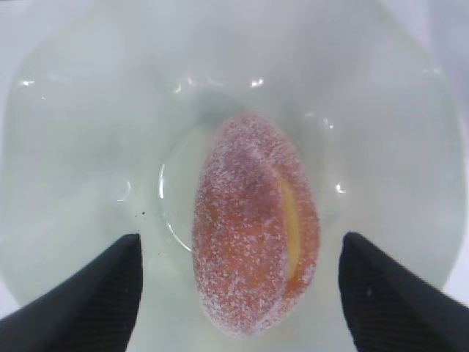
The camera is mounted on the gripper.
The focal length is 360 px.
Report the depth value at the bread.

Approx. 6.4 inches

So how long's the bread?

Approx. 4.5 inches

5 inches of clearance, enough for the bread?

Yes

